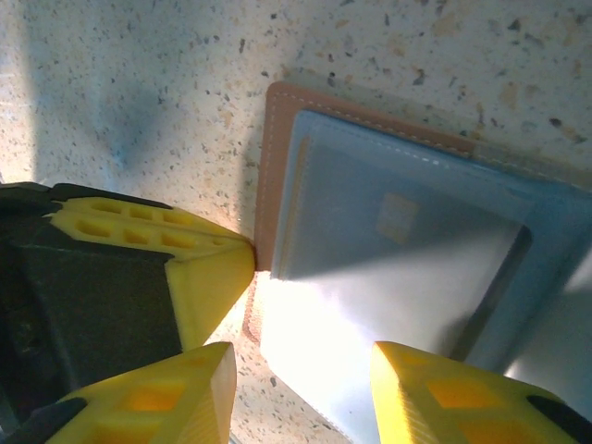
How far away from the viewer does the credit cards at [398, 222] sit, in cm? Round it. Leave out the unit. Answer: 9
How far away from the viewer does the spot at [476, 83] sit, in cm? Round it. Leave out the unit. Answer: 8
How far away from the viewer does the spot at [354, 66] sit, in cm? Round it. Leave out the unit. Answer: 9
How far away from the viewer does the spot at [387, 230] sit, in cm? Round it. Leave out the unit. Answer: 9
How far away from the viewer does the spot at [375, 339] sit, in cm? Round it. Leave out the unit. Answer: 10
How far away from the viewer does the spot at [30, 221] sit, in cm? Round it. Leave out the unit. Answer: 10
